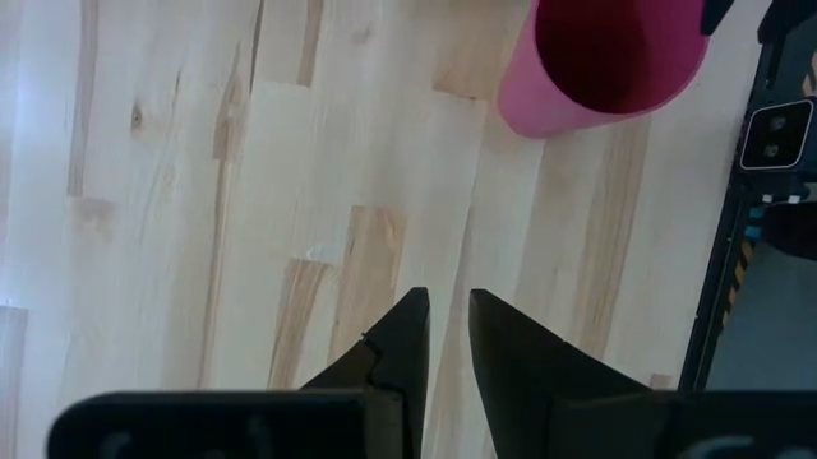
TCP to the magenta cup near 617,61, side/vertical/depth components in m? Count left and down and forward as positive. (-0.106, -0.068, 0.157)
